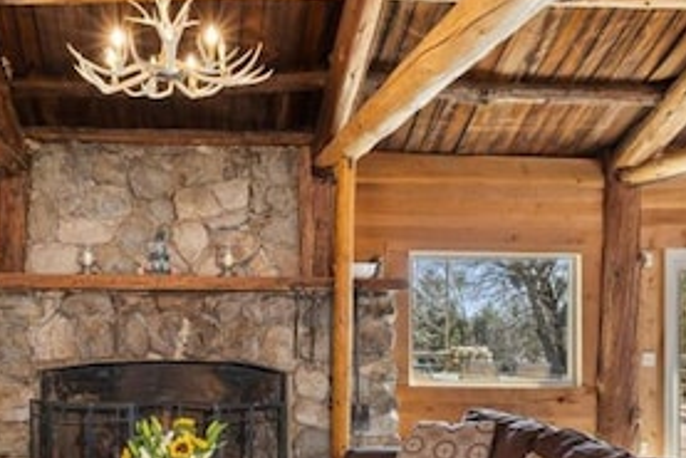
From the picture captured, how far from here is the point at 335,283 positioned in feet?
16.8

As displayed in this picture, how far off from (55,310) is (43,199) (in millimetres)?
961

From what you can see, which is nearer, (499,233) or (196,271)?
(196,271)

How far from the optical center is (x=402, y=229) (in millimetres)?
6102

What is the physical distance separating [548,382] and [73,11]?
4.97 m

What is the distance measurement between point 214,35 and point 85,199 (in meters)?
2.70

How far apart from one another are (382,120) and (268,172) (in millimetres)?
1727

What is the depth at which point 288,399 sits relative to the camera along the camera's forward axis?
16.6 ft

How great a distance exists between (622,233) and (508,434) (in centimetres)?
342

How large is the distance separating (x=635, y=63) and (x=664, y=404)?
2936mm

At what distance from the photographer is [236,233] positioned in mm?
5362

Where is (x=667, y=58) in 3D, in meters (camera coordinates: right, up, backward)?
(2.24, 1.20, -5.75)

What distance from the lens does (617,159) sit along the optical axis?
6.41 meters

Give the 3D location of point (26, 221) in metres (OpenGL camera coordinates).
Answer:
(-2.56, 0.08, -4.94)

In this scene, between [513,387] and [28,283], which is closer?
[28,283]

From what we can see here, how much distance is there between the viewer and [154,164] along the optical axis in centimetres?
527

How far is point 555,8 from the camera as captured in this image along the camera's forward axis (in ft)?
17.0

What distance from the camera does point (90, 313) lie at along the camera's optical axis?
476cm

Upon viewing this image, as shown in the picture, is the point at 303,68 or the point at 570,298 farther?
the point at 570,298

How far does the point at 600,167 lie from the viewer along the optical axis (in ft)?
21.7

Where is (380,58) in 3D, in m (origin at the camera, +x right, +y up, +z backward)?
(0.19, 1.21, -5.16)
